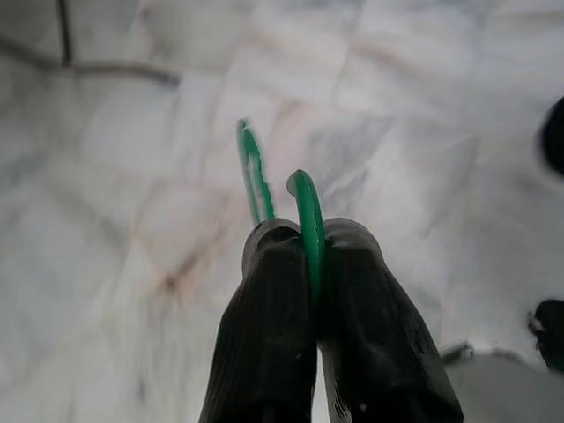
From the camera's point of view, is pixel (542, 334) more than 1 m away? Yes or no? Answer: no
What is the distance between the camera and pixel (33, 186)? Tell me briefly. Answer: Pixel (33, 186) appears at a camera distance of 88.0 cm.
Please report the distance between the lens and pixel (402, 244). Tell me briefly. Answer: In this image, the depth of pixel (402, 244) is roughly 68.7 cm.
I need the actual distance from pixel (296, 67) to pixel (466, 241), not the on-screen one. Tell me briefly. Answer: The segment joining pixel (296, 67) and pixel (466, 241) has a length of 53.8 cm.
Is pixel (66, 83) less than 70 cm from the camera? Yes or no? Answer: no
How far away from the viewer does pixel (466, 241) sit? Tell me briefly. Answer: The estimated depth of pixel (466, 241) from the camera is 67.1 cm.
